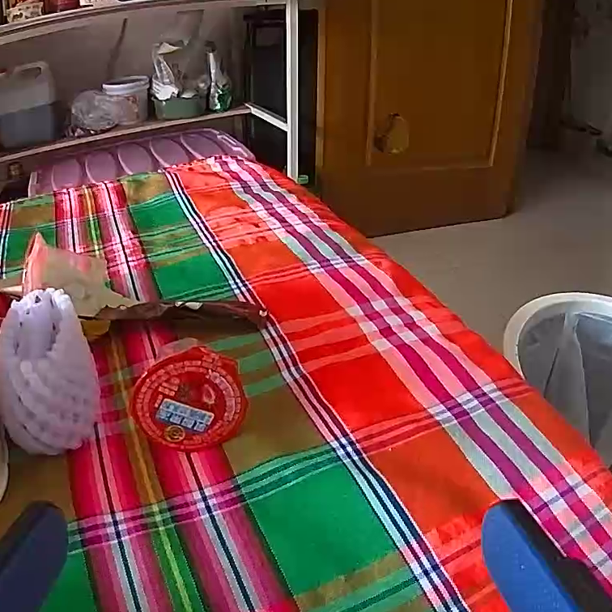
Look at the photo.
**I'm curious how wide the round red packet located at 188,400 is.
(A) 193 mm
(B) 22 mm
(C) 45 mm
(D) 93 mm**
(C) 45 mm

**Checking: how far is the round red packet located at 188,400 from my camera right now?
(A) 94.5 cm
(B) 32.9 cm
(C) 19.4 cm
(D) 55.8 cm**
(C) 19.4 cm

